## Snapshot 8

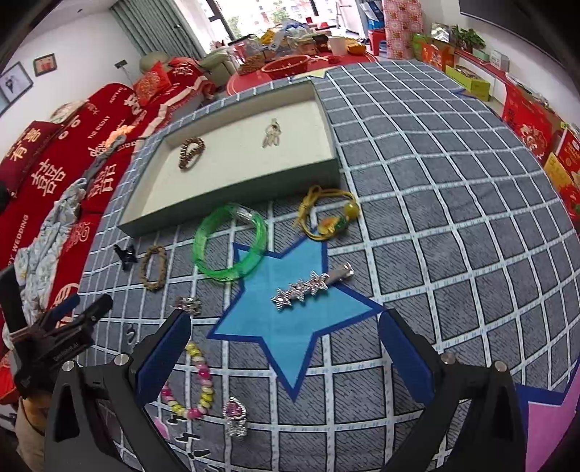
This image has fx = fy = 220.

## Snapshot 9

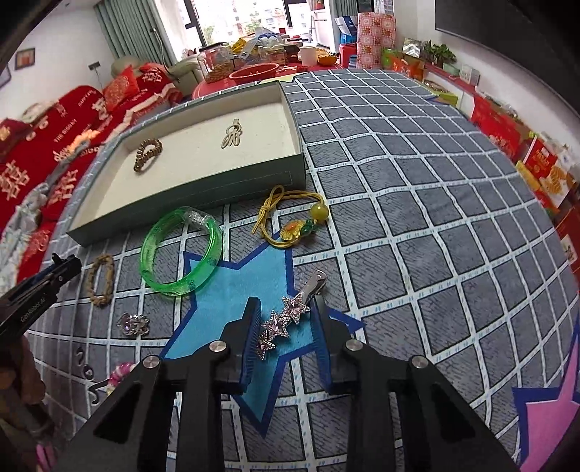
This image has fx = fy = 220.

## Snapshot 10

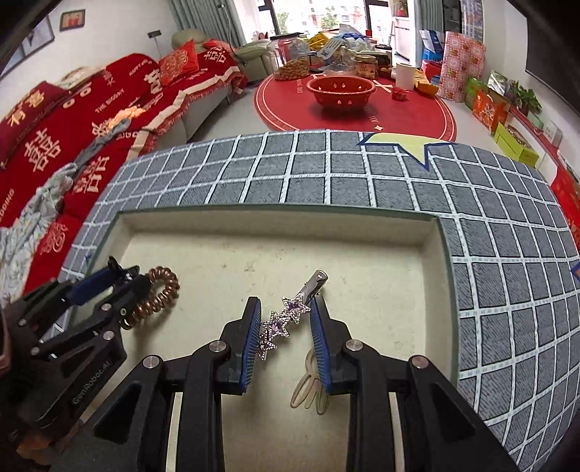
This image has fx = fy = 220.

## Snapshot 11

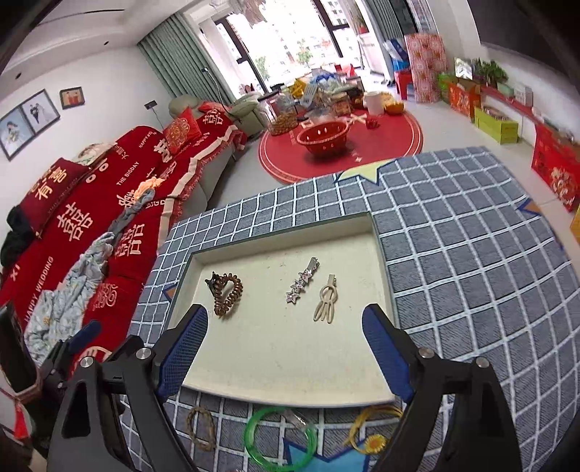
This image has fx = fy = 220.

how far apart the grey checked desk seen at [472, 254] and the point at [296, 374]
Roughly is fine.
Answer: 0.24 meters
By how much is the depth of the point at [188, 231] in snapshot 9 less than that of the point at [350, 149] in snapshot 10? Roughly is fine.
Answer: 0.04 meters
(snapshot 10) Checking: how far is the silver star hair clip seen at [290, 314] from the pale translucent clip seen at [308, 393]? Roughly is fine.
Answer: 0.05 meters
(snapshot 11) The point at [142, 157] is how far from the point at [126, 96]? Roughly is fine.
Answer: 1.20 meters
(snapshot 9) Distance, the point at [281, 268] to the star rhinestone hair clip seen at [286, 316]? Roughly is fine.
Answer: 0.03 meters
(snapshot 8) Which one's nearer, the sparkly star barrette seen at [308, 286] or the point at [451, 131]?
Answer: The sparkly star barrette seen at [308, 286]
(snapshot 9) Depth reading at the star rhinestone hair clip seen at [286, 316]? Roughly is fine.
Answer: 0.12 meters
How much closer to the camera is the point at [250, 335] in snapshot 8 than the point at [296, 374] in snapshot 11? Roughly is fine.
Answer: 0.04 meters
